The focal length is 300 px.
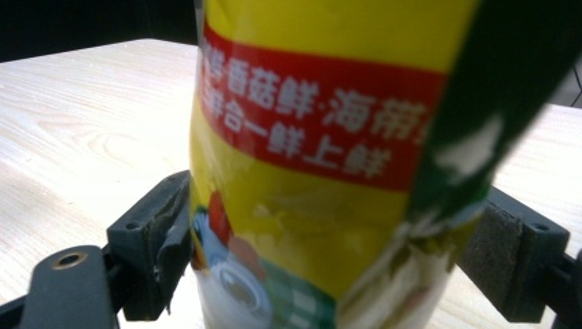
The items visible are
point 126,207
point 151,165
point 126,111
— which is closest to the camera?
point 126,207

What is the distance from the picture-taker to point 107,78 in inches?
17.27

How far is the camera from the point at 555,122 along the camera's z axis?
0.367m

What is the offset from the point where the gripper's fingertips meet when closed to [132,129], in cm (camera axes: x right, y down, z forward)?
(-16.8, -4.2, 18.7)

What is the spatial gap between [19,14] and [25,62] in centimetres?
48.1

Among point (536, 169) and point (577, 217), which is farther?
point (536, 169)

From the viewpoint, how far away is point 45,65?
1.592 feet

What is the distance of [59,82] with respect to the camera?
0.414 metres

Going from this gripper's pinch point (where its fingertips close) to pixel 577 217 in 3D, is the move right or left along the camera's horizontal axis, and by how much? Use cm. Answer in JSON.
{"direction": "right", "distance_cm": 19.3}

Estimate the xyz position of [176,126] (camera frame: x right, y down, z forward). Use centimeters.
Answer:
(-11.8, -3.9, 30.9)

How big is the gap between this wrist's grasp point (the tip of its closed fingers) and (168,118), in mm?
261

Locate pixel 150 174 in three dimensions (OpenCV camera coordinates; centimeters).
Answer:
(-10.9, 0.8, 23.1)

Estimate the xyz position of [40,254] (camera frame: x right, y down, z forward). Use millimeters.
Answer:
(-137, 49, 162)

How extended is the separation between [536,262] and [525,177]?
24.2cm

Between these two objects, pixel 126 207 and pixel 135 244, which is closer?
pixel 135 244

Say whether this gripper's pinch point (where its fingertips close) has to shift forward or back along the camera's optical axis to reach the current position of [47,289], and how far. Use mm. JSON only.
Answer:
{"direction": "back", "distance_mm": 62}

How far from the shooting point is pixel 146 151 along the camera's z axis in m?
0.263

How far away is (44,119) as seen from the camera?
1.019 ft

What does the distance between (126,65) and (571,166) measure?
2.003 feet

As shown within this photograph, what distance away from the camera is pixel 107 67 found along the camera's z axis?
0.490 meters

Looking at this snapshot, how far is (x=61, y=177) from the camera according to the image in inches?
8.86

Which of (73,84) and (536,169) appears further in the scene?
(73,84)

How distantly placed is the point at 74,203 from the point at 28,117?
7.59 inches

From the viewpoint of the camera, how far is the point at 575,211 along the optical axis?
215mm

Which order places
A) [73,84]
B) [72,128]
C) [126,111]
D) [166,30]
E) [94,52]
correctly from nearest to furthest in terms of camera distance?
[72,128], [126,111], [73,84], [94,52], [166,30]

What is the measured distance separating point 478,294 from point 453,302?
0.016 meters
